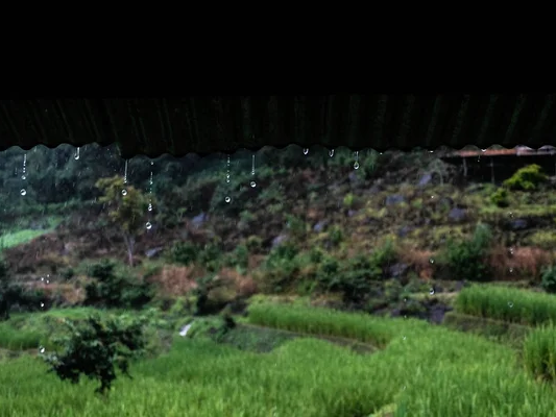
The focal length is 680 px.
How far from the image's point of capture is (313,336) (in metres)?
10.3

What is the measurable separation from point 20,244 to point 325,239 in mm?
8810

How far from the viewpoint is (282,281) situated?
14.8m

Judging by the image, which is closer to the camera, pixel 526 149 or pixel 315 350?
pixel 315 350

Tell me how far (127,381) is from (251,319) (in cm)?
522

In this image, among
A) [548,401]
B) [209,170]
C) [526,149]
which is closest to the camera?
[548,401]

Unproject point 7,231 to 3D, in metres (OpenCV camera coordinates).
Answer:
(-7.93, 0.69, 19.95)

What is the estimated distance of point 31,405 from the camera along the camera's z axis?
484cm

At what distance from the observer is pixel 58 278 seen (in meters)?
16.8

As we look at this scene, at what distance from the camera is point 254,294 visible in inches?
574

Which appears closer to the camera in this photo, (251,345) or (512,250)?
(251,345)

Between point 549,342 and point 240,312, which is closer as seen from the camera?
point 549,342

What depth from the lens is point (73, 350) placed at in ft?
19.7

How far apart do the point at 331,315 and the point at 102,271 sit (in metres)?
6.65

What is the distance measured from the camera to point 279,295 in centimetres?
1448

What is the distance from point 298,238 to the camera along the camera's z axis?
52.8ft

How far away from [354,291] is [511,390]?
9.44m

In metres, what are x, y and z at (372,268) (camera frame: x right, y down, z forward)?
(1.98, 1.25, 14.20)

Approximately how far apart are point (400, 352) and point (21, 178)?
1758 cm

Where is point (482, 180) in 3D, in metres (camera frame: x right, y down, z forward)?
(4.65, -0.63, 15.52)

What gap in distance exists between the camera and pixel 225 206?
59.4ft

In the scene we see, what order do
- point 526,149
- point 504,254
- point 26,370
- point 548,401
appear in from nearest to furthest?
point 548,401 → point 26,370 → point 504,254 → point 526,149

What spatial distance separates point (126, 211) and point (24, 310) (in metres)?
3.63
